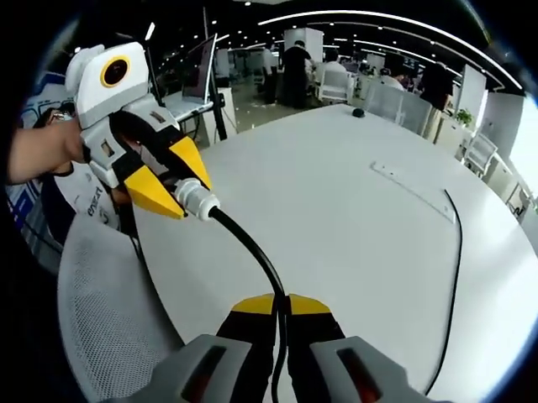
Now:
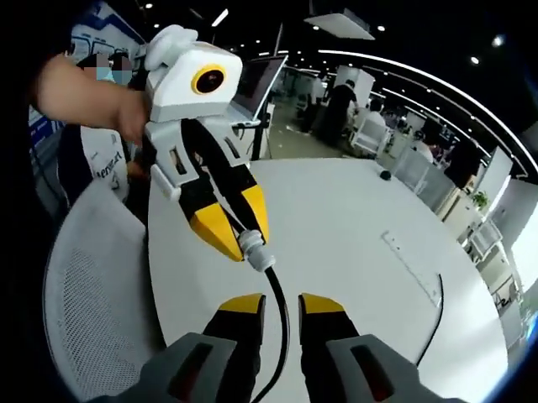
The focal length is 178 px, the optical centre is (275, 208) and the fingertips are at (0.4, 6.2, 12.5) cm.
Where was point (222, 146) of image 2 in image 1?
[148, 120]
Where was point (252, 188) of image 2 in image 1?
[180, 142]
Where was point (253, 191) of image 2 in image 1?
[181, 144]
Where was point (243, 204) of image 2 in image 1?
[174, 159]
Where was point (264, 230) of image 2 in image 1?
[203, 177]
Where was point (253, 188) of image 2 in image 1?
[181, 141]
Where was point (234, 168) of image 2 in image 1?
[160, 132]
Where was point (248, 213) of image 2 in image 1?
[181, 166]
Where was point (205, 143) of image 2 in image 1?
[137, 125]
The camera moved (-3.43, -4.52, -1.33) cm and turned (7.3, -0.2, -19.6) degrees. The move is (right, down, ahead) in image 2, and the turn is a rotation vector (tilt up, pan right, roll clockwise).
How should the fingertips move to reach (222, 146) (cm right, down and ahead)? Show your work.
In image 1: (148, 120)
Lens distortion: too large to triangulate
Estimated depth ≈ 13.9 cm
Right of the camera ≈ -4.5 cm
Down from the camera ≈ -5.3 cm
Offset = (right, down, depth) - fingertips = (-4.5, -5.3, 13.9) - (0.4, 6.2, 12.5) = (-4.9, -11.5, 1.4) cm
Would the fingertips close on that exact spot? no
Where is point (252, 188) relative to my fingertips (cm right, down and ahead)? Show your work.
In image 1: (180, 142)
Lens distortion: too large to triangulate
Estimated depth ≈ 14.2 cm
Right of the camera = (x - centre x) × depth / focal length = (252 - 275) × 14.2 / 178 = -1.8 cm
Down from the camera = (y - centre y) × depth / focal length = (188 - 208) × 14.2 / 178 = -1.6 cm
Offset = (right, down, depth) - fingertips = (-1.8, -1.6, 14.2) - (0.4, 6.2, 12.5) = (-2.2, -7.8, 1.7) cm
Would the fingertips close on that exact spot? no
